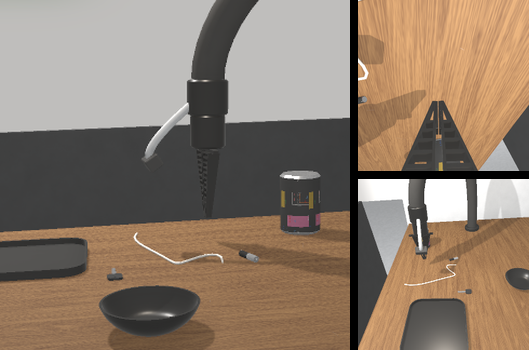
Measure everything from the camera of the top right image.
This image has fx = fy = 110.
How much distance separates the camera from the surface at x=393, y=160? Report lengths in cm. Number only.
30.0
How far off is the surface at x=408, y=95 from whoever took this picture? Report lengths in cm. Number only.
17.3
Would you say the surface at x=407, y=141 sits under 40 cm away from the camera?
Yep
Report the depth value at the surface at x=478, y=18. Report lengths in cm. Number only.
12.0
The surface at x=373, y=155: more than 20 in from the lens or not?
Nope
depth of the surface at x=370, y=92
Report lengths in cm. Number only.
16.5
